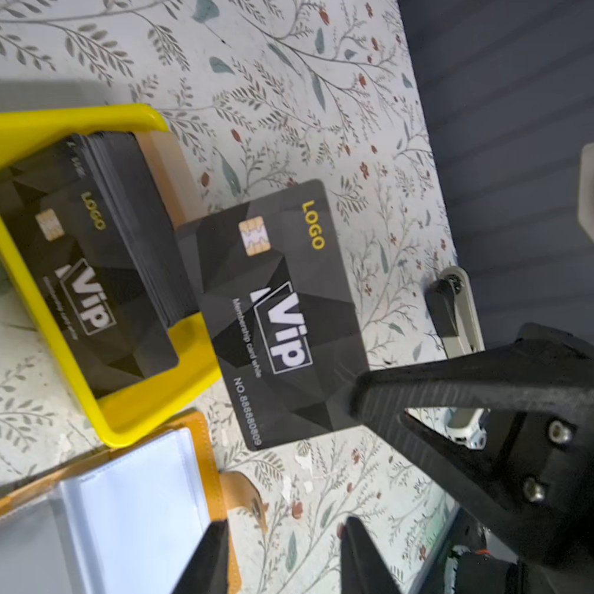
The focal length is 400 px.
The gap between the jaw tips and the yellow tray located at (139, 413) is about 11.1 cm.
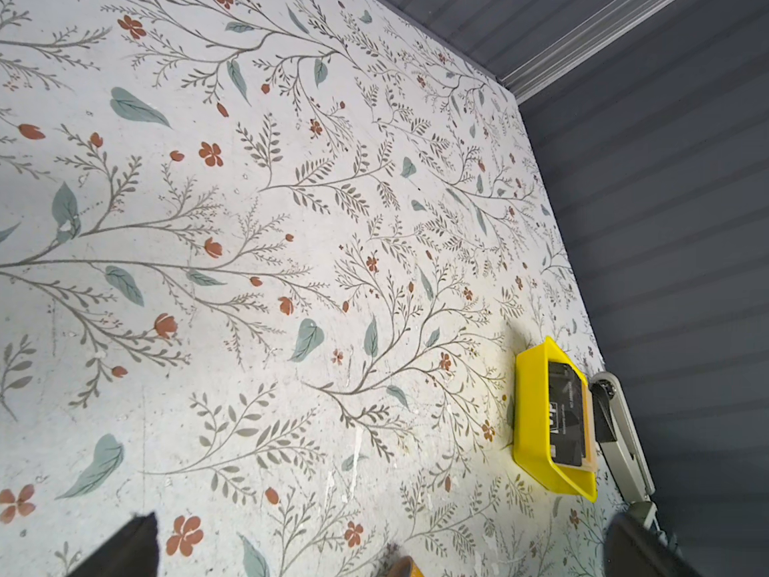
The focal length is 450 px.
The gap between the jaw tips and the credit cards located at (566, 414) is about 39.9 cm.
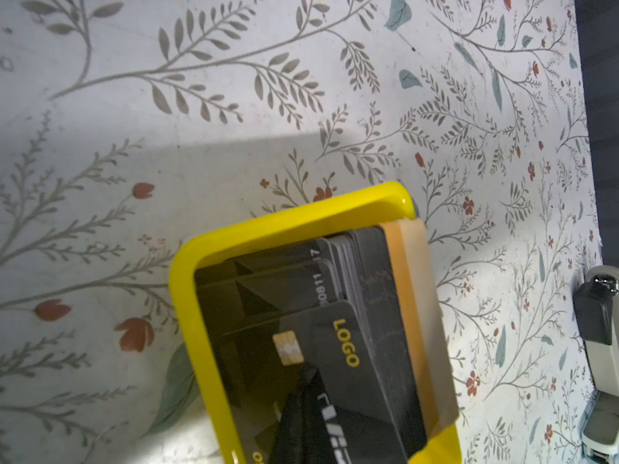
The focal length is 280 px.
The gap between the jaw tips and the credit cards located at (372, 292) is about 4.5 cm.
